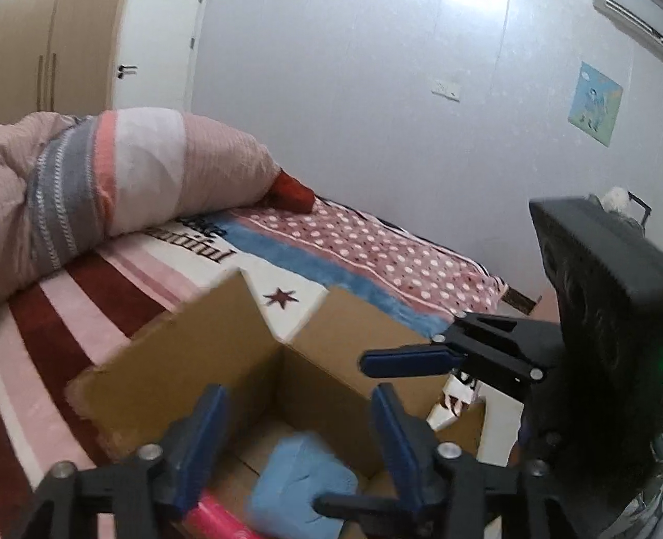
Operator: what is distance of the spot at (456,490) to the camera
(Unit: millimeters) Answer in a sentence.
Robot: The spot at (456,490) sits 61 mm from the camera.
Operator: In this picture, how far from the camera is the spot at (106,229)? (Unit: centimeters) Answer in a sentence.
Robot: Along the camera's viewing axis, the spot at (106,229) is 48.1 cm out.
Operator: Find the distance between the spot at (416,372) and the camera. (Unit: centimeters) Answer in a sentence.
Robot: The distance from the camera to the spot at (416,372) is 17.3 cm.
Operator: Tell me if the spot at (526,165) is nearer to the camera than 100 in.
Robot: Yes.
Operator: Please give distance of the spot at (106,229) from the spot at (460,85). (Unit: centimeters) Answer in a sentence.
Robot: The segment joining the spot at (106,229) and the spot at (460,85) has a length of 181.9 cm.
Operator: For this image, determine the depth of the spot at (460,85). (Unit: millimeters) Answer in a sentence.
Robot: From the viewpoint of this photo, the spot at (460,85) is 1493 mm away.
